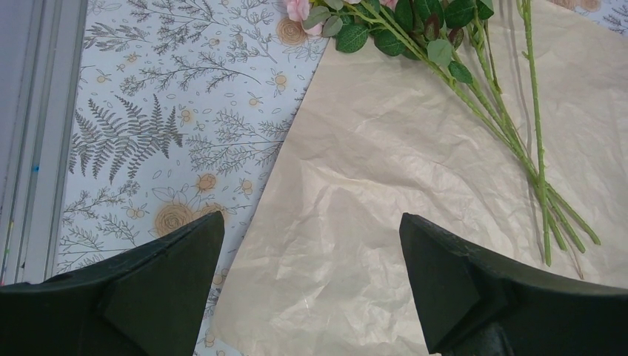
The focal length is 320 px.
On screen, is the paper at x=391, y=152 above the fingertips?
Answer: Yes.
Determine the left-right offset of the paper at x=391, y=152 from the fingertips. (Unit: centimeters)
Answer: 8.9 cm to the right.
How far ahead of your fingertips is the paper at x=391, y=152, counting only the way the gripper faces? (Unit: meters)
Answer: Approximately 0.179 m.
